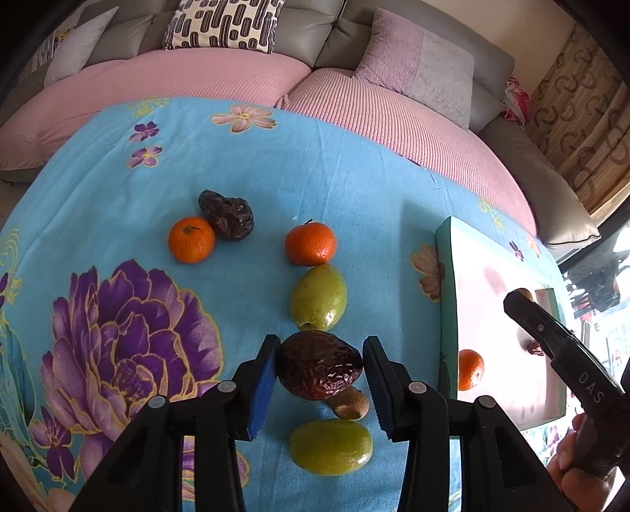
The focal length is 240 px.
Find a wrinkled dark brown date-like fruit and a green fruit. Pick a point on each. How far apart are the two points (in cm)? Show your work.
Wrinkled dark brown date-like fruit: at (315, 365), depth ≈ 10.1 cm
Green fruit: at (325, 447), depth ≈ 11.0 cm
Gap across the image ≈ 5.6 cm
Depth gap = 11.0 − 10.1 = 0.9 cm
Distance = √(gap across the image² + depth gap²) = √(5.6² + 0.9²) = 5.7 cm
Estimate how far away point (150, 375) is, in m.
0.12
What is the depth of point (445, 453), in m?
0.04
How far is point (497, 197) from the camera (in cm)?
42.9
